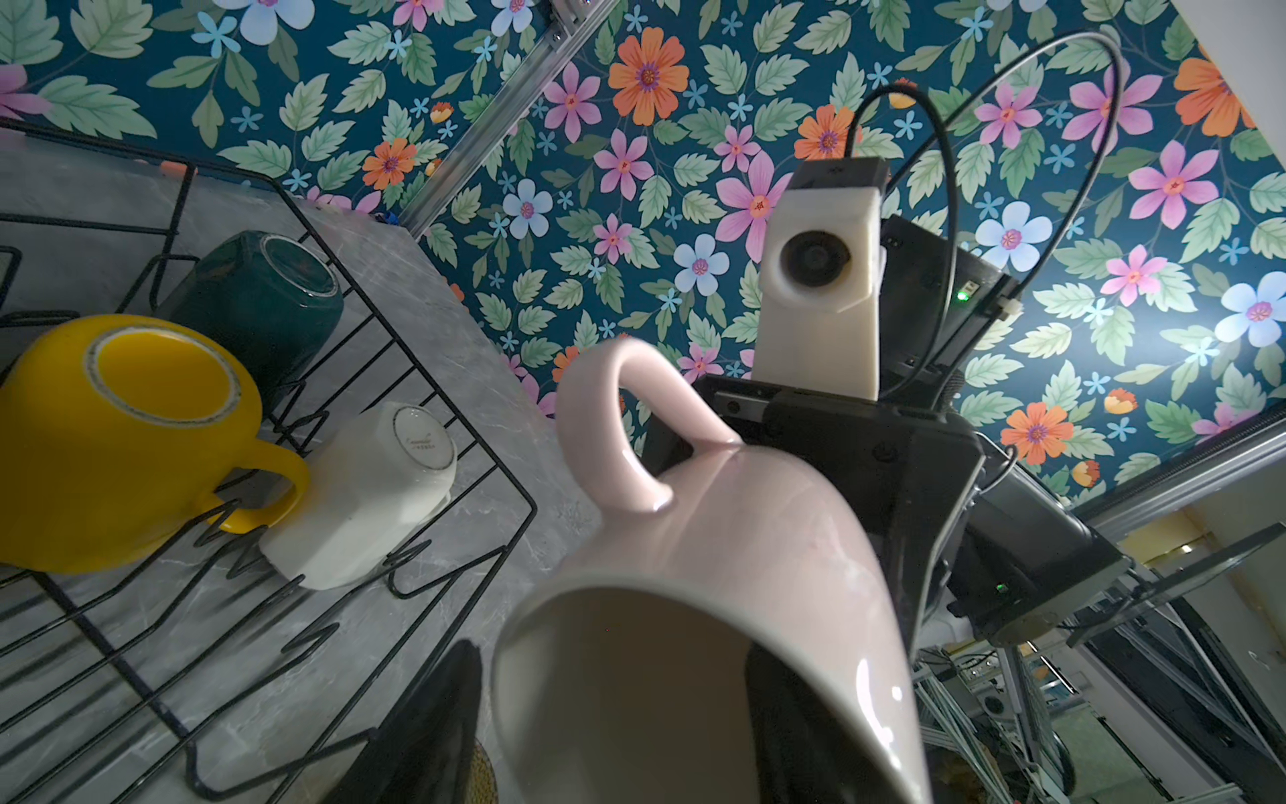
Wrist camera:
The width across the white mug at pixel 370,494 works out to 7.6 centimeters.
distance from the dark green mug at pixel 258,300 to the white mug at pixel 370,494 is roughly 12.6 centimeters
The yellow mug at pixel 125,431 appears at a camera distance of 18.5 centimeters.
